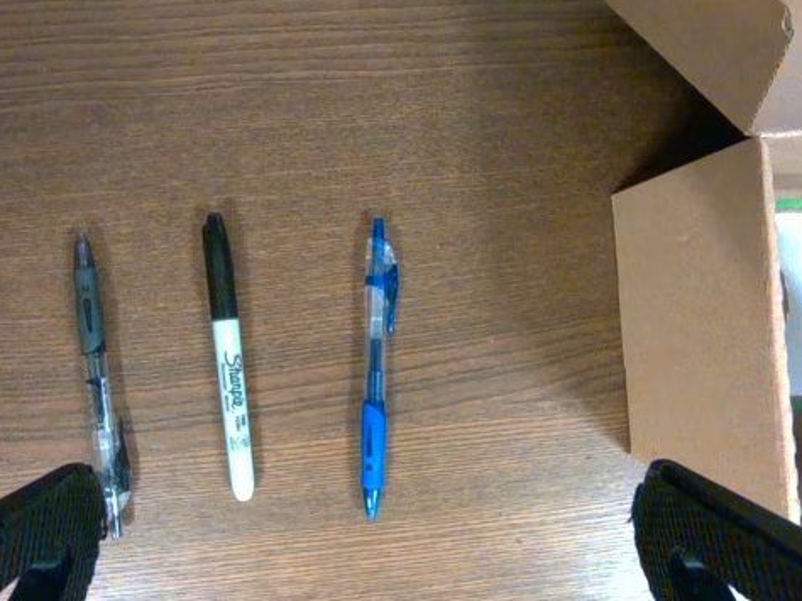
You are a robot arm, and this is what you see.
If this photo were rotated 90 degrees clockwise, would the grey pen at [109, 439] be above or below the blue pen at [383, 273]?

above

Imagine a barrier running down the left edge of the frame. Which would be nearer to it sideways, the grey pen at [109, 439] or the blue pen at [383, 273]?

the grey pen

